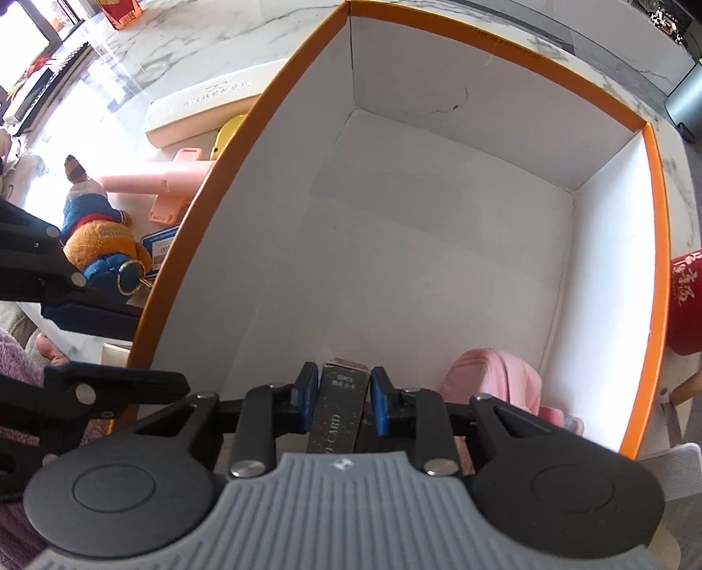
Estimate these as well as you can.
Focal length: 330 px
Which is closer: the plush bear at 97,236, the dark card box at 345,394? the dark card box
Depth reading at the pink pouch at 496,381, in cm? approx. 14.4 cm
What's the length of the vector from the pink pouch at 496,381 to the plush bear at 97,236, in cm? approx. 27.5 cm
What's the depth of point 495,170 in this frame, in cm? approx. 23.5 cm
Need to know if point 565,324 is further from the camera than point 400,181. no
